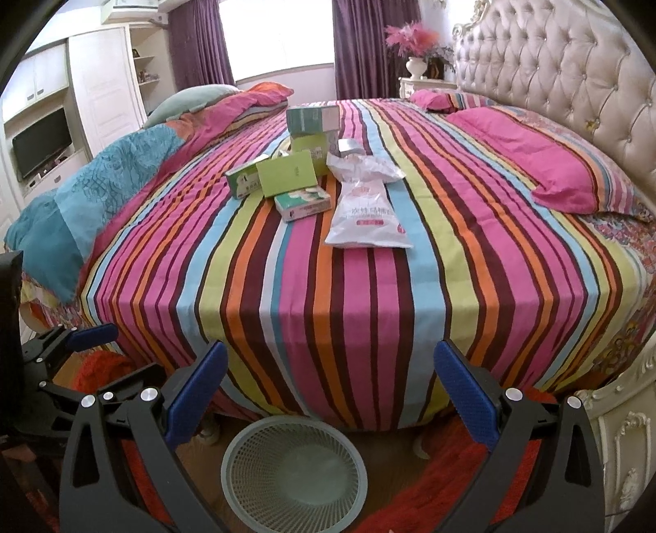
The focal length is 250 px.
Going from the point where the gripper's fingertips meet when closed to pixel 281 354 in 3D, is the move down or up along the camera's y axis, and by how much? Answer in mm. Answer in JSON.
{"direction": "down", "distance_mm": 54}

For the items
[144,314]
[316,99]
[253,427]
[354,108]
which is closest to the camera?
[144,314]

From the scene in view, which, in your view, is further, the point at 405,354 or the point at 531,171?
the point at 531,171

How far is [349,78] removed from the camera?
214.2cm

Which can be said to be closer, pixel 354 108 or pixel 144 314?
pixel 144 314

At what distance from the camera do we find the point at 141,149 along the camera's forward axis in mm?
513

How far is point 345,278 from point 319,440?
40.6 cm

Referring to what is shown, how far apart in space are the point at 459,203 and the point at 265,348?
0.33 metres

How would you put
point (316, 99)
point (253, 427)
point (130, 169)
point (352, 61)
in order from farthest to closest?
point (316, 99)
point (352, 61)
point (130, 169)
point (253, 427)

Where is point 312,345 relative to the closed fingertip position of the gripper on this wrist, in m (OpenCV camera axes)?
(-0.021, 0.039, 0.118)

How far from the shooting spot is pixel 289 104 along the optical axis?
2.42m

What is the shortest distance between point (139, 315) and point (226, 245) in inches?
6.58

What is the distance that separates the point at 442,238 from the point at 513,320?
0.13 meters

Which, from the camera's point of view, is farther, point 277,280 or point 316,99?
point 316,99

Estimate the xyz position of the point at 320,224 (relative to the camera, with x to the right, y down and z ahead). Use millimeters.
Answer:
(-15, -59, 323)

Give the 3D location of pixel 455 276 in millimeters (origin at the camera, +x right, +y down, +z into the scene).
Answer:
(130, 6, 243)

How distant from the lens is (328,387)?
11.53 inches

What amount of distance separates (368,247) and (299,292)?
0.09 m

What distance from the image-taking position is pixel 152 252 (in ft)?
1.11

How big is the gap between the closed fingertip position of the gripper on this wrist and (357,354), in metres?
0.13

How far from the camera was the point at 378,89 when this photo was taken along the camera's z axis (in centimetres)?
222.3

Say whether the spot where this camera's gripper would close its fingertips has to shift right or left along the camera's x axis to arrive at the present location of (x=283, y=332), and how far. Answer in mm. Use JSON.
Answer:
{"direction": "left", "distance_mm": 50}

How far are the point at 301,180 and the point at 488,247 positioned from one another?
0.27 metres

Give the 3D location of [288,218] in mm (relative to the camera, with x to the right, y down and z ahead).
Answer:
(-58, -69, 328)

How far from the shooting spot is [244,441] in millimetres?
362

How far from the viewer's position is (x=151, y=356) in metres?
0.32

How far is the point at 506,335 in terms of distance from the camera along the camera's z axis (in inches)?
8.66
